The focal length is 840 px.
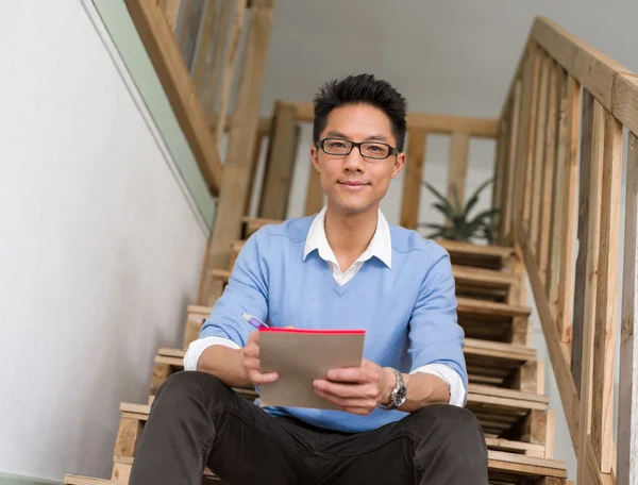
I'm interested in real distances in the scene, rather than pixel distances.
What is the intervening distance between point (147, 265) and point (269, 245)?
81 cm

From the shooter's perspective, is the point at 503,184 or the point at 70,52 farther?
the point at 503,184

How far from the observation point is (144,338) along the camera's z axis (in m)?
2.47

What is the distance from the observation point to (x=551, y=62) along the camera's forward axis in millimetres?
2898

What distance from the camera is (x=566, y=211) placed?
232cm

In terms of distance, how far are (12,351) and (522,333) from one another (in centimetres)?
162

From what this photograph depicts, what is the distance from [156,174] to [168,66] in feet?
1.05

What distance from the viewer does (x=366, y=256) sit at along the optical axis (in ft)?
5.51

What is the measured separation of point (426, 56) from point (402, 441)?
3.65 m

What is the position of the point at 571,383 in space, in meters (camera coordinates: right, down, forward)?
(0.59, 0.33, 1.98)

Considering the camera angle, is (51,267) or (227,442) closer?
(227,442)

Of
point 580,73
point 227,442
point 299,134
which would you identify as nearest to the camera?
point 227,442

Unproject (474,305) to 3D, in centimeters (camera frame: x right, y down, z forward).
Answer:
(49, 20, 263)

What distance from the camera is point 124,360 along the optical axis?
2289 mm

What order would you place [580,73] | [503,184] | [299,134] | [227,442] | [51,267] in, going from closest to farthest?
[227,442] < [51,267] < [580,73] < [503,184] < [299,134]

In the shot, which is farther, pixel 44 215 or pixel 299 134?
pixel 299 134

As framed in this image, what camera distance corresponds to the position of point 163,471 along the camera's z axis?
1220 millimetres

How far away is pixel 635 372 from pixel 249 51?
8.51 feet

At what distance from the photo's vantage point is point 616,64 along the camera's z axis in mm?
1845

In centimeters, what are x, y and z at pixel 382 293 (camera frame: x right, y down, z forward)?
(12, 10, 166)

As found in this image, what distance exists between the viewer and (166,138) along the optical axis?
8.43 feet

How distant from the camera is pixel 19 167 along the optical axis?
59.4 inches

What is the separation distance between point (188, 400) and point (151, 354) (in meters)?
1.29
